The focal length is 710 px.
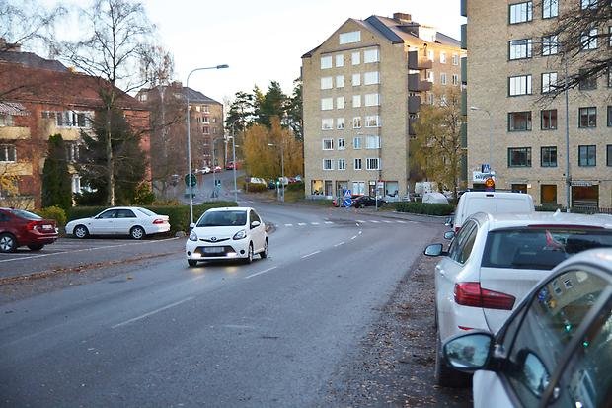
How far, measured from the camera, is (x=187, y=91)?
4394cm

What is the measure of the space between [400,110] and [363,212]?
17949mm

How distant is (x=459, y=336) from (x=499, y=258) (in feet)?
8.98

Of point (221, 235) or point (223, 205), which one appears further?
point (223, 205)

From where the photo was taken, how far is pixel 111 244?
30.2 metres

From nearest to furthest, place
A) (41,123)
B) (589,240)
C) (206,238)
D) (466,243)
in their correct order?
(589,240) → (466,243) → (206,238) → (41,123)

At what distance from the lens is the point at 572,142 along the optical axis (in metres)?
55.9

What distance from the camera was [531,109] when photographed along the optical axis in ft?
190

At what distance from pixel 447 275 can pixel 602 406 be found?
4.59m

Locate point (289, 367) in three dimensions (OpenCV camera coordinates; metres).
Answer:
(-0.17, 1.71, 7.38)

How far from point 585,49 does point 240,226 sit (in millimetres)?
10866

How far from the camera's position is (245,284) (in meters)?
14.7

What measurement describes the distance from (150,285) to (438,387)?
31.2 ft

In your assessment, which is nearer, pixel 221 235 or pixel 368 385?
pixel 368 385

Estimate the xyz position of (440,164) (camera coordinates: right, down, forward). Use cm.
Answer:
(1273, -373, 6675)

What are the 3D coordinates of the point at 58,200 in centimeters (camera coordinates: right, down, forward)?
(-1529, -24, 4369)

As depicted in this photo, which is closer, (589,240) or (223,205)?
(589,240)

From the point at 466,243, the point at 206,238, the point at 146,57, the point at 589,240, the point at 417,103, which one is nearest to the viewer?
the point at 589,240

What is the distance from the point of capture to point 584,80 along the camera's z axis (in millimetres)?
18469

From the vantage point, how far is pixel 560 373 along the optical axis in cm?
237

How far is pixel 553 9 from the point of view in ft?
185

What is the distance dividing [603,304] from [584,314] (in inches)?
13.3

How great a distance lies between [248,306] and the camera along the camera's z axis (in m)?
11.5
